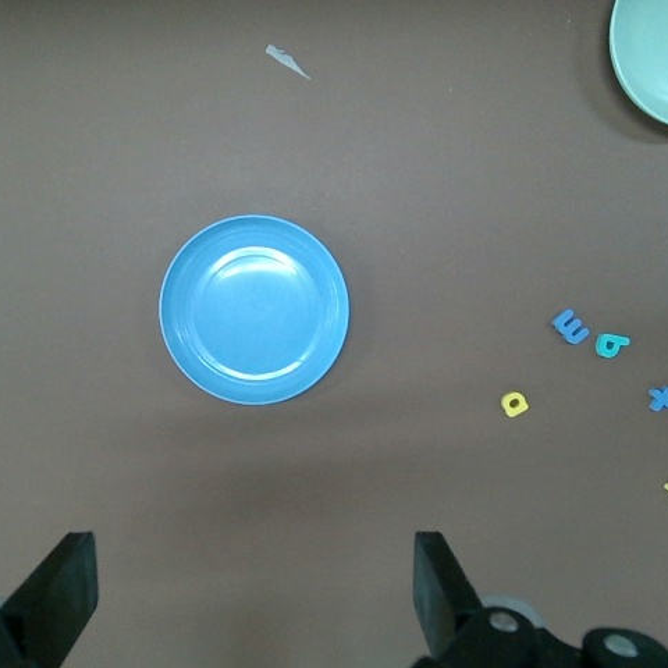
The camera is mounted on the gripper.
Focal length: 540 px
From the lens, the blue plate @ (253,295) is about 58.0 cm away.
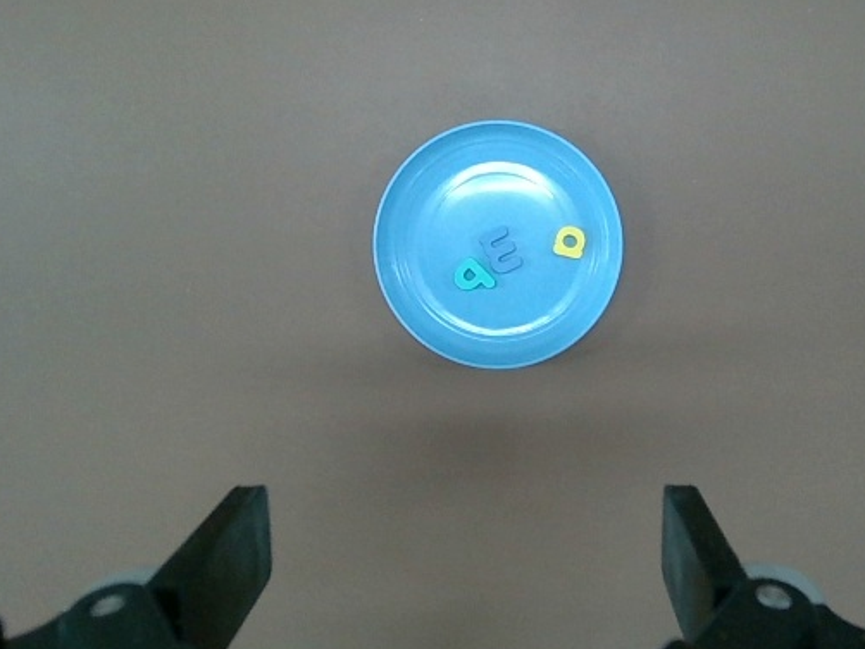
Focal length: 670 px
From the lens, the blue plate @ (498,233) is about 54.8 cm away.
